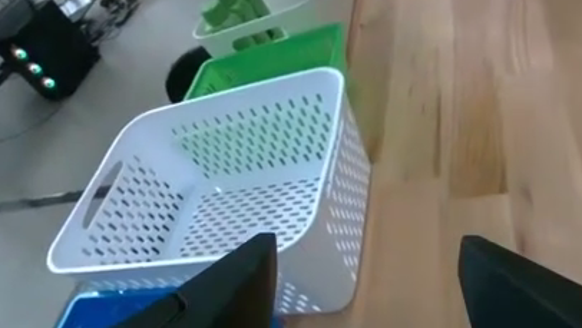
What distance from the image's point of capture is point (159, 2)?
12.800 feet

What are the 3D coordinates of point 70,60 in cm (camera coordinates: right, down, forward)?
(-152.5, -71.6, 338.5)

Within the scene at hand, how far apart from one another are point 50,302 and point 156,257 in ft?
5.780

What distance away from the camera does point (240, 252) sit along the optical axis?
0.314 ft

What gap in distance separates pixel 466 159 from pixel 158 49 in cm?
315.5

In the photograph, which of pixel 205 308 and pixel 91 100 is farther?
pixel 91 100

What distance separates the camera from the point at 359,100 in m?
0.419

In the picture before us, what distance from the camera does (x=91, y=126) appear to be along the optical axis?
2.820m

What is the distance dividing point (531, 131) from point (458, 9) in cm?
18.8

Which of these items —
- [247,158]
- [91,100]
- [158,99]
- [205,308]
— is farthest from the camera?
[91,100]

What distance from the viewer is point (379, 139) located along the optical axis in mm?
373

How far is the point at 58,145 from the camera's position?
112.42 inches

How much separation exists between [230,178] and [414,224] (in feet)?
0.580

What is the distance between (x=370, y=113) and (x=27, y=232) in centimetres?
235.9

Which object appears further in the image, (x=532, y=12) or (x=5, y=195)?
(x=5, y=195)

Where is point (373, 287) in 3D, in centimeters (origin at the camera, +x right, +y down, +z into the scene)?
(5.2, 7.7, 28.5)

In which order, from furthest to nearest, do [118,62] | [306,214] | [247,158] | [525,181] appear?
[118,62], [247,158], [306,214], [525,181]

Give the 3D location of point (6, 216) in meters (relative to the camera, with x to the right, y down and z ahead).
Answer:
(-1.481, 0.280, 2.528)

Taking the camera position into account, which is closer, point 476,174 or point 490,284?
point 490,284

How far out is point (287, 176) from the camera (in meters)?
0.389

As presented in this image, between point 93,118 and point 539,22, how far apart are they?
2888 mm

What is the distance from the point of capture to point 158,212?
39.4 centimetres

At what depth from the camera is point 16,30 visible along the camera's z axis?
10.263 feet
